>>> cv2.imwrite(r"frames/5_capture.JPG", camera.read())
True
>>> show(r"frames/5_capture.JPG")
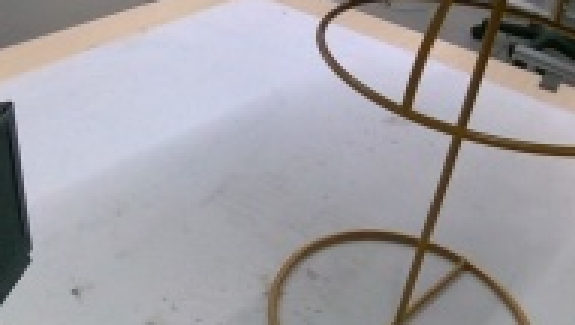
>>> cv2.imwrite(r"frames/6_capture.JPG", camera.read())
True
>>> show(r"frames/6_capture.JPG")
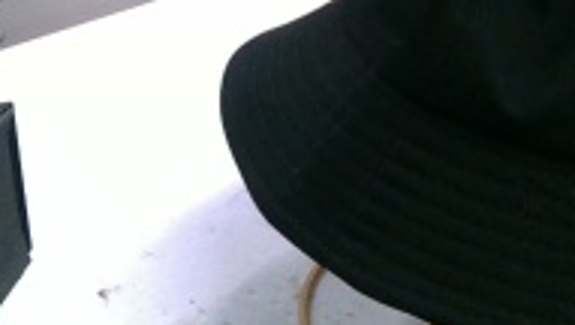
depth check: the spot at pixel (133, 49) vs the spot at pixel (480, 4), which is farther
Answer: The spot at pixel (133, 49)
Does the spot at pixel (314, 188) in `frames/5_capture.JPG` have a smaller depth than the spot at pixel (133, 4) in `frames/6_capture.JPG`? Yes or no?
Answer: Yes
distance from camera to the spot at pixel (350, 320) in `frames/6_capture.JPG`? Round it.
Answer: 39 cm
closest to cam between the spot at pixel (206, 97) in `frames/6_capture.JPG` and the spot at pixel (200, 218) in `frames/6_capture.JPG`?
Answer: The spot at pixel (200, 218) in `frames/6_capture.JPG`
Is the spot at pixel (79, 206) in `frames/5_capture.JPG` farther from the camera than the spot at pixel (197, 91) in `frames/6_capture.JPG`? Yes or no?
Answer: No
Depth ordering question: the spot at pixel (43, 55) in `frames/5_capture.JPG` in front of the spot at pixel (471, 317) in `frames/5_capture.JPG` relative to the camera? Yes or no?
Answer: No
